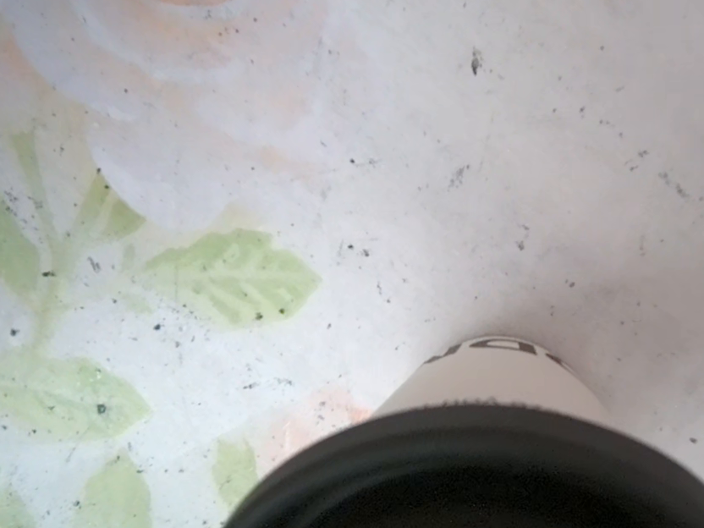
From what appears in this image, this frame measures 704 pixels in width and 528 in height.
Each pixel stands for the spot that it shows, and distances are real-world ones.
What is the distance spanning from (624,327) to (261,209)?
4.62 inches

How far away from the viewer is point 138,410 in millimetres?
204

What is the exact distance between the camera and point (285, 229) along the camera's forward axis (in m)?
0.19

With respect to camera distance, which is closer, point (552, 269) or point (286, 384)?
point (552, 269)

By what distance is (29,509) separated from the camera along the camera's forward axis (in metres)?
0.22

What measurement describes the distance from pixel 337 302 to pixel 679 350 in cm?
10.8

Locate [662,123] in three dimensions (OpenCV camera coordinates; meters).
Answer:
(0.091, -0.039, 0.154)

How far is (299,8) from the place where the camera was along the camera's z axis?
178 mm

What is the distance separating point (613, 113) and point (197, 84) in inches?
4.87

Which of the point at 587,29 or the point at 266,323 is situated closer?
the point at 587,29

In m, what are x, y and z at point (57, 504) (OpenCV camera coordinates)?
(-0.097, 0.078, 0.215)

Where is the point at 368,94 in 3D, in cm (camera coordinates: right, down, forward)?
(0.7, -4.6, 17.5)

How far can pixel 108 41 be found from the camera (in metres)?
0.19

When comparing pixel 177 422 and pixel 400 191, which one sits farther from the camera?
pixel 177 422

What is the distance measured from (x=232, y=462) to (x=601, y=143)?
152 mm

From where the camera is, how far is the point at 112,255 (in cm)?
20.0

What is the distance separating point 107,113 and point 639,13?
0.16 metres

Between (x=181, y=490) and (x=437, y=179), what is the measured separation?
0.424 ft

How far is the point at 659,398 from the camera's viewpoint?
161mm

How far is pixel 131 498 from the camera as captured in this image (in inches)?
8.19

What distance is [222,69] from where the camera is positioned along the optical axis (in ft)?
0.61
